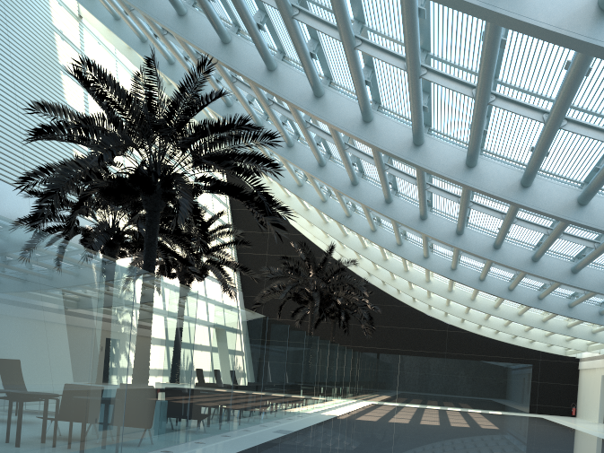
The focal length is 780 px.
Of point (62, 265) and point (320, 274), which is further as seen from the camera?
point (320, 274)

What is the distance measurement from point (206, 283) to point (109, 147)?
84.4 feet

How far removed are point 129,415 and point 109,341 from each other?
1322mm

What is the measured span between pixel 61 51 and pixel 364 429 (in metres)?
15.6

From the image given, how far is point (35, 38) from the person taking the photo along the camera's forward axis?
24860 millimetres

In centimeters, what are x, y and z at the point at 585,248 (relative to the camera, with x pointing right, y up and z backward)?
(631, -47, -1740)

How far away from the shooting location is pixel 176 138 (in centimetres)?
1547

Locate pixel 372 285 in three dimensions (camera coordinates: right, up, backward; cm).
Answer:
(395, -333, -4417)

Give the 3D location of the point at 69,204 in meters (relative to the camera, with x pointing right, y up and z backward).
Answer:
(-5.80, 0.49, -20.14)

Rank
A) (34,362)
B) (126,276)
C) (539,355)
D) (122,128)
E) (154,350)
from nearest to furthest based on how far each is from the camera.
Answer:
(34,362)
(126,276)
(154,350)
(122,128)
(539,355)

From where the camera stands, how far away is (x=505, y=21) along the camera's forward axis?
731 cm

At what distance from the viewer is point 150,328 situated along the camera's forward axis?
11.4 meters

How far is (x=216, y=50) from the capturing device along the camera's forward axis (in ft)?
47.2

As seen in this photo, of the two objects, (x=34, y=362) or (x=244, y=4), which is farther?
(x=244, y=4)

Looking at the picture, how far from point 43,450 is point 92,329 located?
1.71 meters

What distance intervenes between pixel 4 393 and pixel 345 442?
9575 mm

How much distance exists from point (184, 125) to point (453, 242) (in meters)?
7.70

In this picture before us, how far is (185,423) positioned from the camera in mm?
13094

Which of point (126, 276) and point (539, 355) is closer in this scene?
point (126, 276)

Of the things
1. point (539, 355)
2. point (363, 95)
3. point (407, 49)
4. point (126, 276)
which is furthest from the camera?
point (539, 355)

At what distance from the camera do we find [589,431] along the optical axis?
27469 mm

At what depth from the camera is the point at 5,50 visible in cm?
2277

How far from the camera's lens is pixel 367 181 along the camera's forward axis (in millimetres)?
19748
